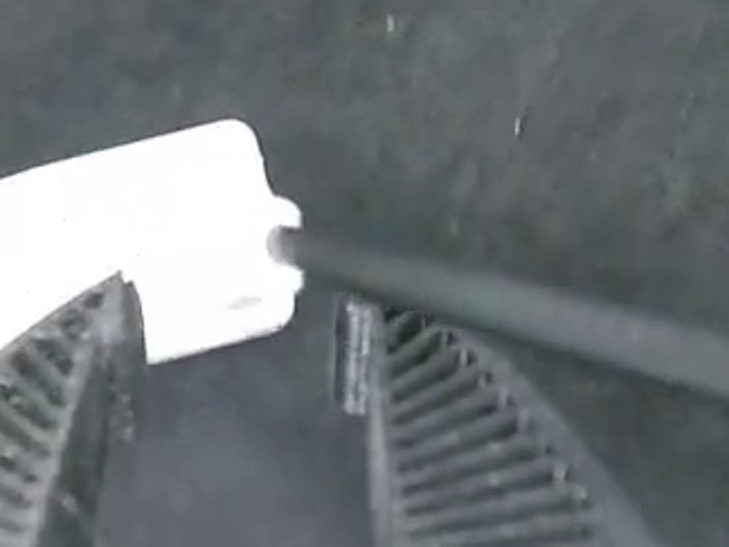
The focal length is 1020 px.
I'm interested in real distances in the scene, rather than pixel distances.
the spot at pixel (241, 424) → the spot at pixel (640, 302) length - 6.5 cm.
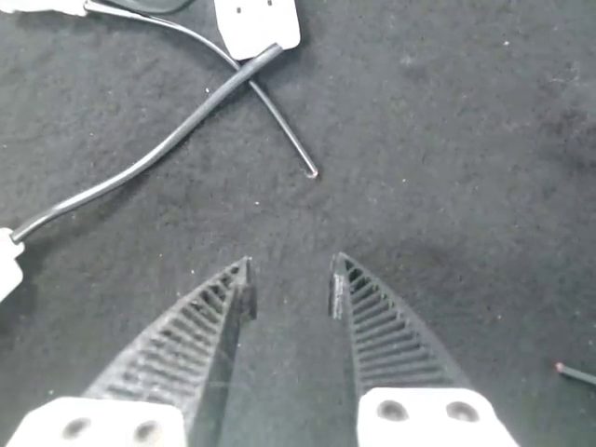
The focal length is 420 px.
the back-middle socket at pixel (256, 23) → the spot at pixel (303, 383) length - 13.8 cm.
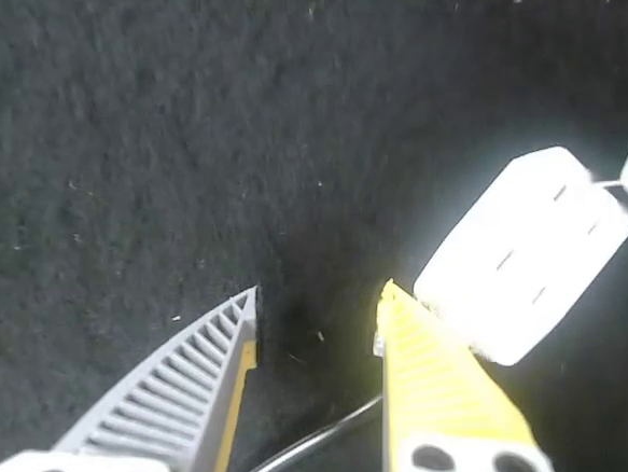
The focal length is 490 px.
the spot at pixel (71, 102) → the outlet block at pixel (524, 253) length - 12.4 cm.
